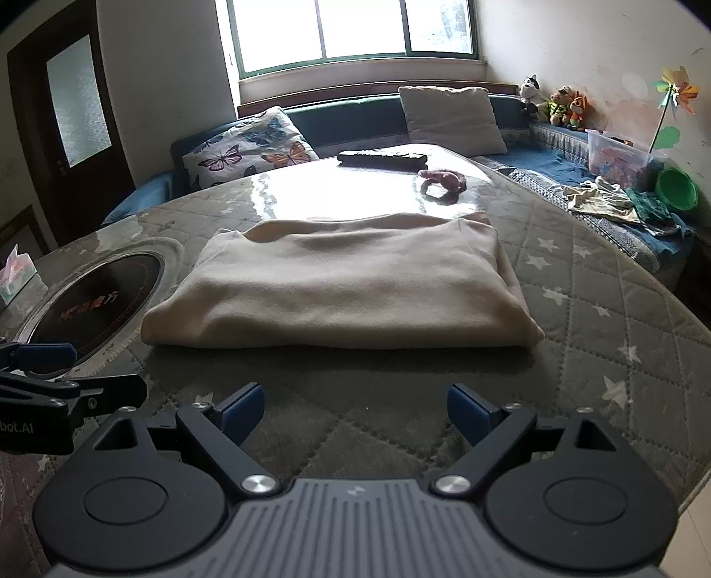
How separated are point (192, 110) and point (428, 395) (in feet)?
6.82

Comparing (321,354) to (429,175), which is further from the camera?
(429,175)

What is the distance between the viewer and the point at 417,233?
0.26 m

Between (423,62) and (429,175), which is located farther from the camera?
(423,62)

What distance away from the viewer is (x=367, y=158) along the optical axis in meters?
0.54

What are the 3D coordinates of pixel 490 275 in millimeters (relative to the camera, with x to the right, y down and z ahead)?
(87, -21, 198)

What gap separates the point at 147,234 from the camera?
1.456ft

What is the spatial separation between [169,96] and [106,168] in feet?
2.39

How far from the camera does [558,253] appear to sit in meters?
0.26

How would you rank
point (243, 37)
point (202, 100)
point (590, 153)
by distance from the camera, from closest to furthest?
1. point (590, 153)
2. point (202, 100)
3. point (243, 37)

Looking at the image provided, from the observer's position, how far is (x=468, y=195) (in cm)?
38.4

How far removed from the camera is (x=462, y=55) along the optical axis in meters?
2.14

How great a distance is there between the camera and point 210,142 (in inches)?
56.25

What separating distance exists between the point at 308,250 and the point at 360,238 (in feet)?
0.14

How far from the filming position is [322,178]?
498mm

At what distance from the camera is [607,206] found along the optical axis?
981mm

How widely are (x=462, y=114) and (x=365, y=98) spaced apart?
580 millimetres

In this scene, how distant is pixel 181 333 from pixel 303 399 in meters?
0.11

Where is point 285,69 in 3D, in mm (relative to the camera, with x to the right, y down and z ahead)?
(-531, -1841, 2020)

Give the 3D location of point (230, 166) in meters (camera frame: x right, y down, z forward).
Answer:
(-0.586, -0.669, 1.377)

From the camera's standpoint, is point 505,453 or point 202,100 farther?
point 202,100

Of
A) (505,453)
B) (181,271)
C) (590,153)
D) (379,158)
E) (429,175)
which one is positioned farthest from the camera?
(590,153)

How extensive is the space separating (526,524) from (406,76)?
2.83 meters
